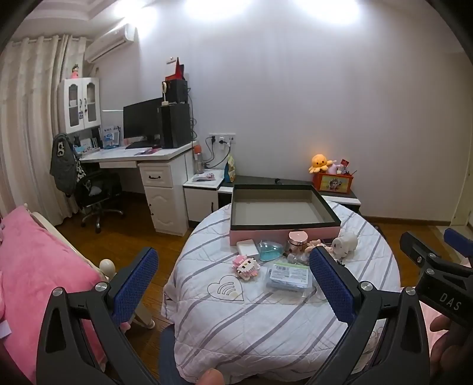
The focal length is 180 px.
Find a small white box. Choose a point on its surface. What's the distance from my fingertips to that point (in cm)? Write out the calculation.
Where the fingertips would meet: at (231, 242), depth ~ 13.1 cm
Small white box: at (247, 248), depth ~ 38.8 cm
Ahead = object depth - fingertip depth = 38.8 - 13.1 = 25.7 cm
Right of the fingertips ~ 3.3 cm
Down from the fingertips ~ 8.2 cm
Straight-line distance = sqrt(ahead**2 + right**2 + down**2) = sqrt(25.7**2 + 3.3**2 + 8.2**2) = 27.2 cm
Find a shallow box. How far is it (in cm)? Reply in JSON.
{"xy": [265, 211], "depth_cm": 55.2}
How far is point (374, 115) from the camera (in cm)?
116.2
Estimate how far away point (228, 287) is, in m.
0.311
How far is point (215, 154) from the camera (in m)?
1.682
